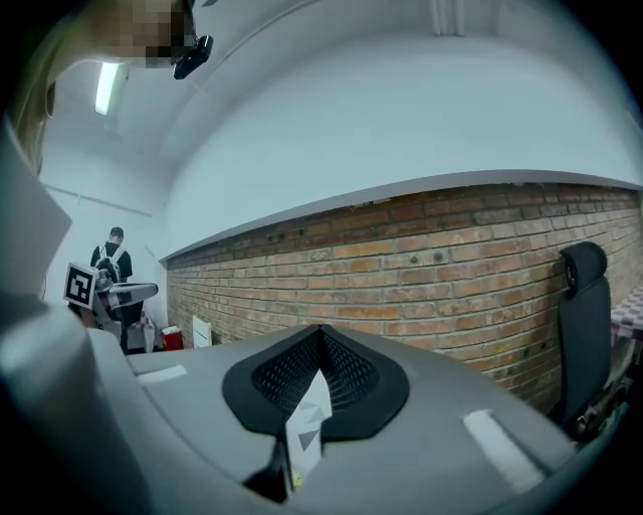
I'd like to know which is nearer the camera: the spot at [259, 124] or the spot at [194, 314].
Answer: the spot at [259, 124]
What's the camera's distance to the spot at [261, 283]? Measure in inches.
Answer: around 29.4 in
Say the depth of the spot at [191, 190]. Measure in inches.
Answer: around 45.0 in
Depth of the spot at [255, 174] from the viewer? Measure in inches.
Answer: around 26.6 in
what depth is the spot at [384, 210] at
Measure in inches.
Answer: around 21.1 in
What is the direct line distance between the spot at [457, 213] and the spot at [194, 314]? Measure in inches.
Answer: around 75.9 in
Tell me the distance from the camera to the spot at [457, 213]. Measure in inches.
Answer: around 16.6 in
